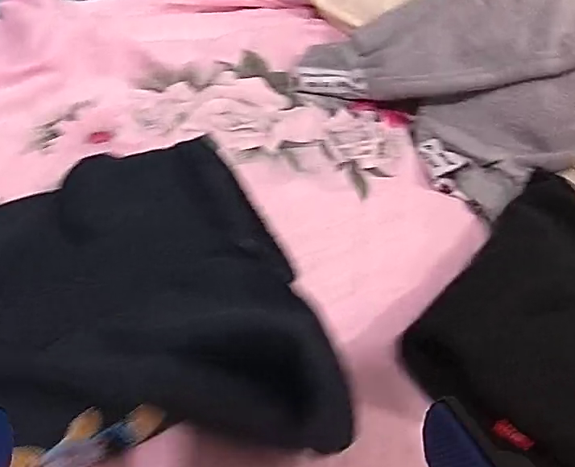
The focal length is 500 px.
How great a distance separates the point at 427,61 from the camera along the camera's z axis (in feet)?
1.326

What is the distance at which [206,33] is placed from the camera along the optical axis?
0.450 meters

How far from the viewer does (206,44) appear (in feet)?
1.421

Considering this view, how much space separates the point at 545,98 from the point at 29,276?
0.413m

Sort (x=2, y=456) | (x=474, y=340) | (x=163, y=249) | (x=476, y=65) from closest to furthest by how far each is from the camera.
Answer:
1. (x=2, y=456)
2. (x=474, y=340)
3. (x=163, y=249)
4. (x=476, y=65)

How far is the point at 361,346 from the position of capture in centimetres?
24.2

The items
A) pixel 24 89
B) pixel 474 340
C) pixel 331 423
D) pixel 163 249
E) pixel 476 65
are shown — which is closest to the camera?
pixel 331 423

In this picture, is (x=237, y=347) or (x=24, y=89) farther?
(x=24, y=89)

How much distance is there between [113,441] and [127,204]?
0.485 feet

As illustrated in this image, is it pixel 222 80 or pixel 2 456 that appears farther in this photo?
pixel 222 80

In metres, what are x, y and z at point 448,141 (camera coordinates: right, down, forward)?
(0.134, -0.076, 0.390)

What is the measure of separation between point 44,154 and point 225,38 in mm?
218

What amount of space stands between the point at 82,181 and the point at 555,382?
28.1 centimetres

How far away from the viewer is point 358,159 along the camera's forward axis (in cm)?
36.4

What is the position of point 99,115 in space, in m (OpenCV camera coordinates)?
(-0.144, -0.094, 0.360)

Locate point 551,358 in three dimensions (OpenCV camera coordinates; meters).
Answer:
(0.132, 0.059, 0.216)

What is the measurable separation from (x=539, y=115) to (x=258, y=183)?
0.828 feet

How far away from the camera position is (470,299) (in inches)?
8.97

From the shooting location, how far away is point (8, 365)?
0.147m

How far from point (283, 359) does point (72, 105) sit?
0.289m

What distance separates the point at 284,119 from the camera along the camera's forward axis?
387 mm

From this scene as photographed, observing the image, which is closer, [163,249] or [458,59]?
[163,249]

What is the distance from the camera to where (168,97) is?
0.384 metres
